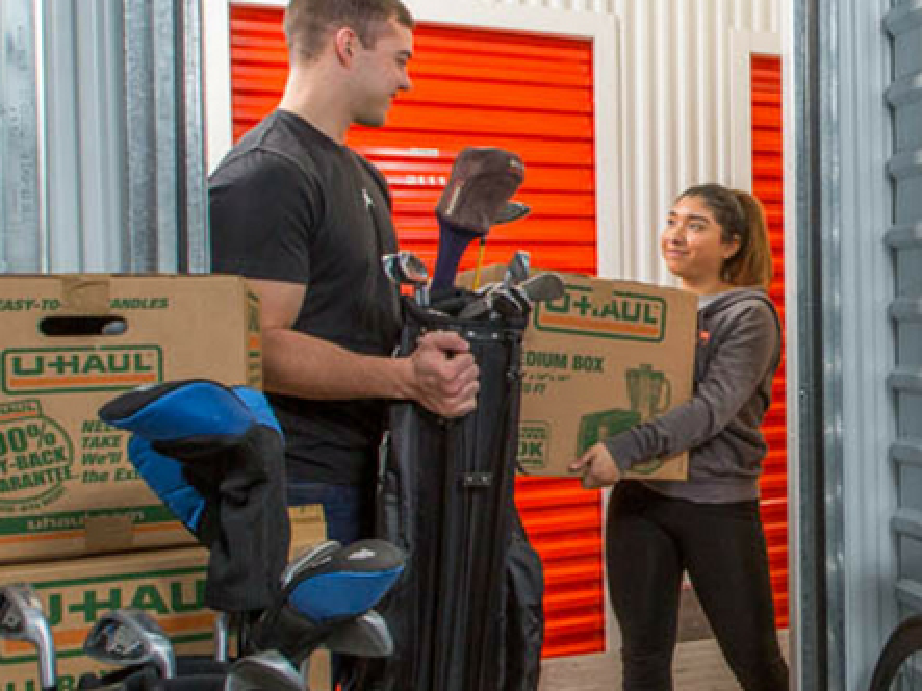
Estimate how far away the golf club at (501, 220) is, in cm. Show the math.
Edge pixels: (513, 200), (476, 288)
Physical size ≈ 20.5 cm
Size in pixels = √((513 − 476)² + (288 − 200)²) = 95 px
Focal length ≈ 940 px
Depth = focal length × physical size ÷ size in pixels = 940 × 20.5 ÷ 95 = 202.8 cm
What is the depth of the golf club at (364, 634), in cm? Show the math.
Edge pixels: (327, 643), (393, 643)
Physical size ≈ 7.9 cm
Size in pixels = 393 − 327 = 66 px
Depth = focal length × physical size ÷ size in pixels = 940 × 7.9 ÷ 66 = 112.5 cm
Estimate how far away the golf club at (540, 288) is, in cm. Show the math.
Edge pixels: (525, 295), (563, 280)
Physical size ≈ 8.4 cm
Size in pixels = √((563 − 525)² + (295 − 280)²) = 41 px
Depth = focal length × physical size ÷ size in pixels = 940 × 8.4 ÷ 41 = 192.6 cm
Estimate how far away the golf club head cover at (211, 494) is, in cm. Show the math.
Edge pixels: (129, 391), (260, 614)
Physical size ≈ 30.3 cm
Size in pixels = √((260 − 129)² + (614 − 391)²) = 259 px
Depth = focal length × physical size ÷ size in pixels = 940 × 30.3 ÷ 259 = 110.0 cm
